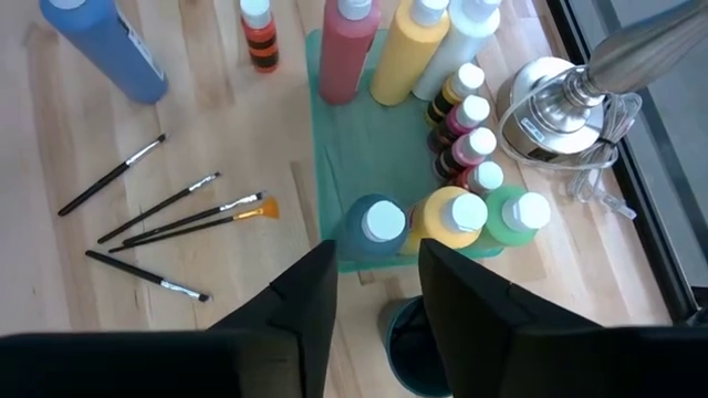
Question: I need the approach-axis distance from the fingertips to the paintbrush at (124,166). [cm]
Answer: The paintbrush at (124,166): 27.5 centimeters.

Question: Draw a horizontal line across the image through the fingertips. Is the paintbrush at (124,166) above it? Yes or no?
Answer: Yes.

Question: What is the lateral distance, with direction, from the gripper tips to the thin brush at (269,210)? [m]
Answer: For the thin brush at (269,210): 0.103 meters left.

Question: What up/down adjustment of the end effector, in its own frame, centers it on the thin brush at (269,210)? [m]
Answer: It's 0.100 meters down in the gripper's frame.

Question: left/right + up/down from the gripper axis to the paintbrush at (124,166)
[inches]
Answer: Shift 10.1 inches left and 2.0 inches down.

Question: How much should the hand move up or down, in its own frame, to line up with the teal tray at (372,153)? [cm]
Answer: The gripper should go 4.8 centimeters down.

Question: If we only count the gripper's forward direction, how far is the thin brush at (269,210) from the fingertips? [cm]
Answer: The thin brush at (269,210): 27.2 centimeters.

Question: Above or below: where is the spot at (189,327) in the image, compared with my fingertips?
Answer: In the image, the spot at (189,327) is below the fingertips.

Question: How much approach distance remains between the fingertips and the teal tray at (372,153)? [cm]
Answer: Estimated 32.3 centimeters.

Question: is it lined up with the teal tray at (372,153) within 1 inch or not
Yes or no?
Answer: no

